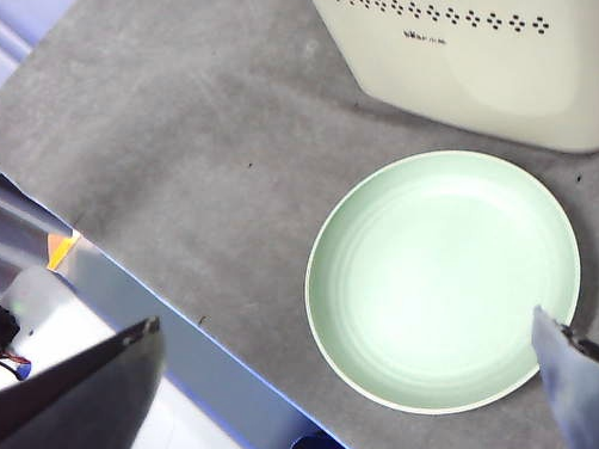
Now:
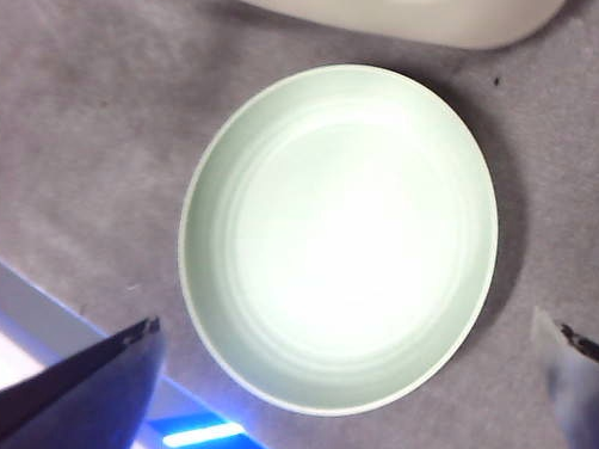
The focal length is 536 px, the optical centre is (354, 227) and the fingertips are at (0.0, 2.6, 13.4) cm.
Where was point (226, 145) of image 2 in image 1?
[353, 201]
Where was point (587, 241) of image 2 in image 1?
out of view
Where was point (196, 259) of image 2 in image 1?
[317, 284]
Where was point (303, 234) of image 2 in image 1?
[408, 274]
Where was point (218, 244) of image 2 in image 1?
[336, 274]
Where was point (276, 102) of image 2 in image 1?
[398, 173]
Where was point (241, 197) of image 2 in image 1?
[359, 242]
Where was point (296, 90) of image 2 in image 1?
[418, 166]
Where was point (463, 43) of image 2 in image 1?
[556, 146]
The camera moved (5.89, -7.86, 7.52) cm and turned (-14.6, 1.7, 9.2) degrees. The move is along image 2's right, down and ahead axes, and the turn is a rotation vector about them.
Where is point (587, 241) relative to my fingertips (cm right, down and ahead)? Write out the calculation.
Match in image 1: out of view, so can't triangulate
Estimated depth: about 27.8 cm
Right of the camera = (x - centre x) * depth / focal length = (587 - 354) * 27.8 / 536 = 12.1 cm
Down from the camera = (y - centre y) * depth / focal length = (241 - 227) * 27.8 / 536 = 0.7 cm
From the fingertips = (right, down, depth) - fingertips = (12.1, 0.7, 27.8) - (0.0, 2.6, 13.4) = (12.1, -1.9, 14.4) cm
If I closed now, would that point be between the fingertips? no
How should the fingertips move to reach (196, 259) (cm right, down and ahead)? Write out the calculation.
Match in image 1: (317, 284)
Lens distortion: small
Without the rotation = (317, 284) rotated by (14.6, -1.7, -9.2) degrees = (299, 154)
Disparity in y = 154 - 259 = -105 px
Pixels from centre = 154 - 227 = -73 px
Depth = (focal length * move down - pixels from centre * move ahead) / disparity = (536 * (-7.86) - (-73) * 7.52) / (-105) = (-4212.96 - (-548.96)) / (-105) = -3664 / (-105) = 34.9 cm
Right of the camera = (x - centre x) * depth / focal length = (196 - 354) * 34.9 / 536 = -10.3 cm
Down from the camera = (y - centre y) * depth / focal length = (259 - 227) * 34.9 / 536 = 2.1 cm
From the fingertips = (right, down, depth) - fingertips = (-10.3, 2.1, 34.9) - (0.0, 2.6, 13.4) = (-10.3, -0.5, 21.5) cm
If I closed now, would that point be between the fingertips? no
